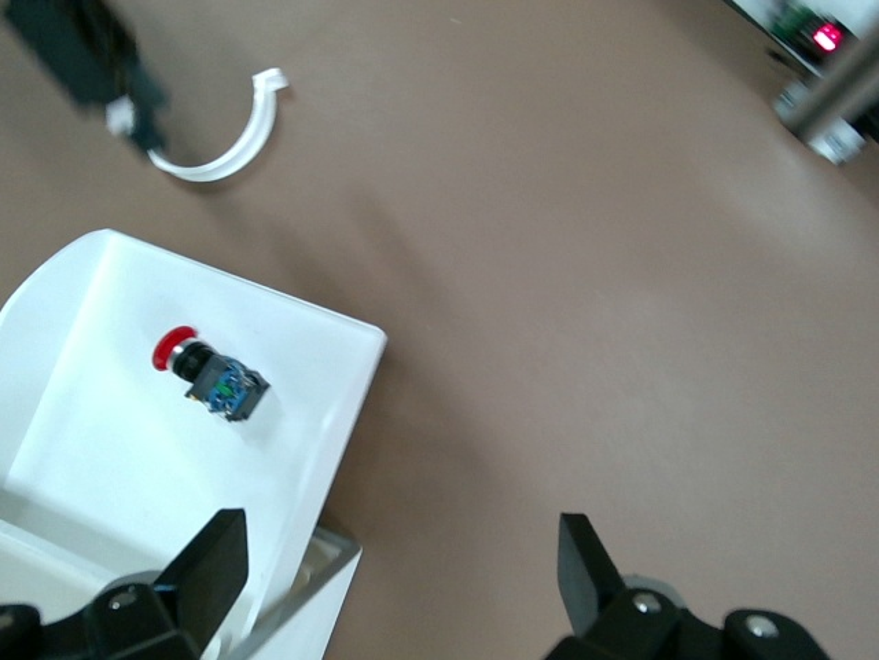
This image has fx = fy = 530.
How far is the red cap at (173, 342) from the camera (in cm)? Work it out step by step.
True size ≈ 3.5 cm
Opposite edges: (154, 364), (188, 326)
Size in pixels = √((188 − 154)² + (364 − 326)²) = 51 px
Depth = focal length × true size / size in pixels = 530 × 3.5 / 51 = 36.4 cm
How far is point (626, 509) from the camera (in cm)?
47.7
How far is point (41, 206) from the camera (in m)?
0.61
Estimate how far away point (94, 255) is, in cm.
42.0
